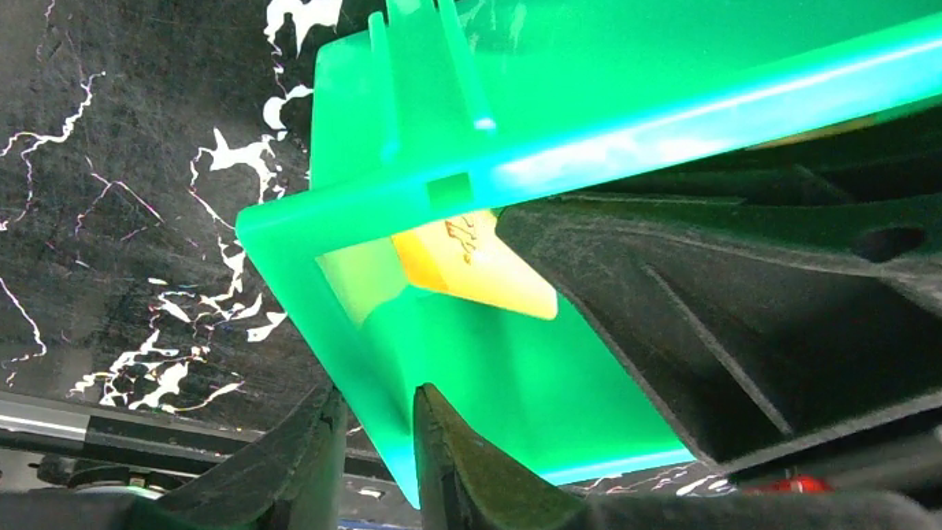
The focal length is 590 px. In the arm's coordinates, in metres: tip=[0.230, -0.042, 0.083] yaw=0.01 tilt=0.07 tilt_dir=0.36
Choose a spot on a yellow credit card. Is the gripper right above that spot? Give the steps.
Yellow credit card: pixel (459, 263)
Going straight down, the gripper lands at: (377, 391)
Gap right in the picture ≈ 0.027 m
Gap up in the picture ≈ 0.004 m
Picture right, in the arm's axes = (cos(yaw), sin(yaw)) = (cos(0.01), sin(0.01)) = (1.000, 0.010)
Picture up, in the arm's axes = (-sin(yaw), cos(yaw)) = (-0.010, 1.000)
Move = gap right × picture right + gap up × picture up = 0.027 × (1.000, 0.010) + 0.004 × (-0.010, 1.000) = (0.027, 0.004) m
Goal = tip + move = (0.230, -0.042) + (0.027, 0.004) = (0.257, -0.038) m
Length of the move = √(0.027² + 0.004²) = 0.027 m
Lined up (within 0.02 m)? 0.027 ≥ 0.02, so no
